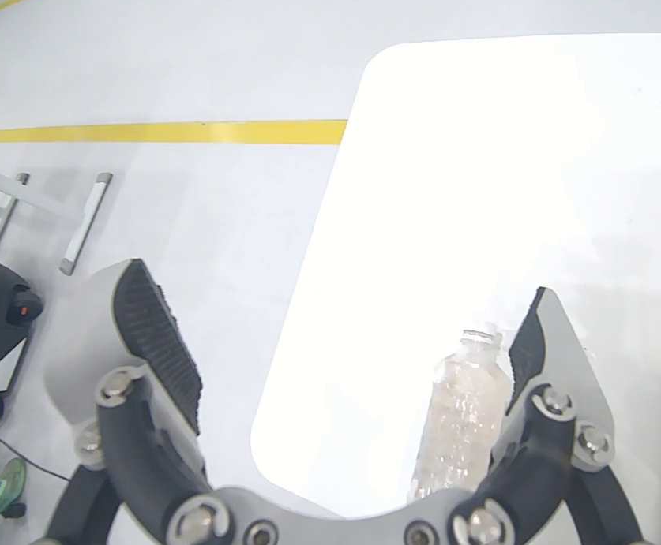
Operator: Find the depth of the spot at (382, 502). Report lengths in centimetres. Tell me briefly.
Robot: About 35.4 centimeters from the camera.
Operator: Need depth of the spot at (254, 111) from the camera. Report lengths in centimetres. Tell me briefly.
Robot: Approximately 142.7 centimeters.
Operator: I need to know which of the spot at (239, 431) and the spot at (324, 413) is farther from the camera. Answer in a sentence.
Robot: I'd go with the spot at (239, 431).
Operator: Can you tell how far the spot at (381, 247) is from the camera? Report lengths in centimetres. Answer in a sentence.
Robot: I'd estimate 42.2 centimeters.
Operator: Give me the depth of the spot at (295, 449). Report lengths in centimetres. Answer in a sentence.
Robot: The camera is 40.0 centimeters from the spot at (295, 449).
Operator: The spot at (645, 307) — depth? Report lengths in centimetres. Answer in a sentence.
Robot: It's roughly 30.9 centimeters from the lens.
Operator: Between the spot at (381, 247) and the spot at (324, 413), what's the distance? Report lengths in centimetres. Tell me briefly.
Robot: About 19.0 centimeters.
